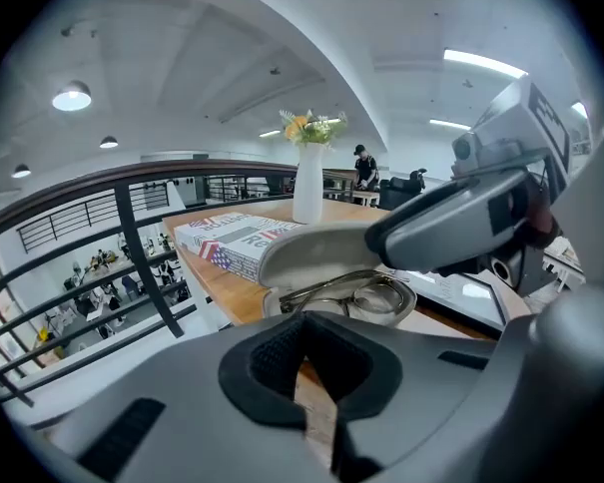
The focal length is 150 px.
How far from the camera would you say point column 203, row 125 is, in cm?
431.2

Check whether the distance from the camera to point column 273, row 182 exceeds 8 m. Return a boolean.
false

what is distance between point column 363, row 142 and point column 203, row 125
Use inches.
247.1

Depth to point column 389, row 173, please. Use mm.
4878

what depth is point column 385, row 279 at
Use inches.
7.0

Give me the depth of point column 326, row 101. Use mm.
3421

